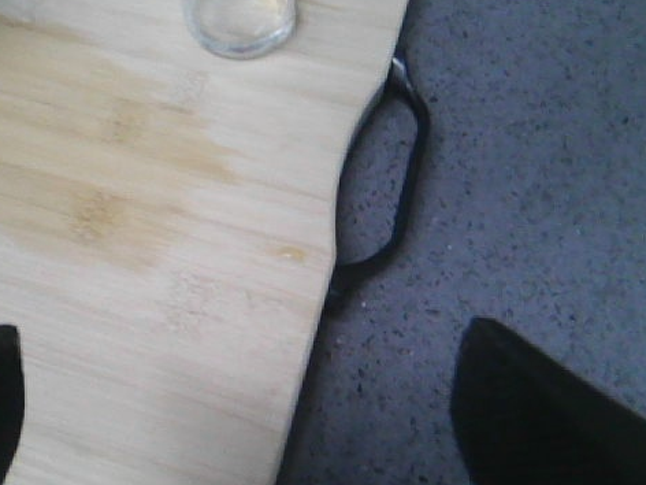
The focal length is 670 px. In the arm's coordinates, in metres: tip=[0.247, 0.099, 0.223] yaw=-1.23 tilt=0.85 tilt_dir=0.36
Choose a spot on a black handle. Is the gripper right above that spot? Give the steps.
Black handle: at (348, 276)
Going straight down, the gripper lands at: (261, 439)
Error right in the picture ≈ 0.032 m
Error up in the picture ≈ 0.050 m
Picture right, in the arm's axes = (cos(yaw), sin(yaw)) = (cos(-1.23), sin(-1.23)) = (0.334, -0.942)
Picture up, in the arm's axes = (-sin(yaw), cos(yaw)) = (0.942, 0.334)
Move = error right × picture right + error up × picture up = 0.032 × (0.334, -0.942) + 0.050 × (0.942, 0.334) = (0.058, -0.013) m
New position = tip + move = (0.247, 0.099) + (0.058, -0.013) = (0.305, 0.086) m
Distance to move = √(0.058² + (-0.013)²) = 0.059 m
Lined up (within 0.02 m)? 0.059 ≥ 0.02, so no
